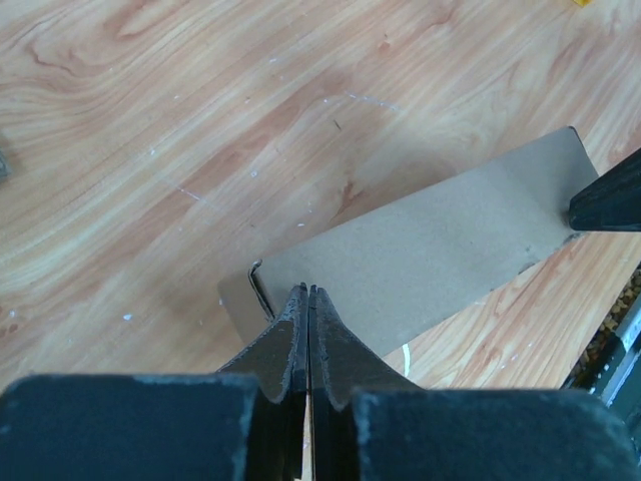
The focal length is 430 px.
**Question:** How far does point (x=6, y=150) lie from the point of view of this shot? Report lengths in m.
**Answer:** about 0.211 meters

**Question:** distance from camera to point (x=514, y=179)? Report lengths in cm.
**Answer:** about 19.5 centimeters

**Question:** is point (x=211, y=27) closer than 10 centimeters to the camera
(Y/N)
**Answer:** N

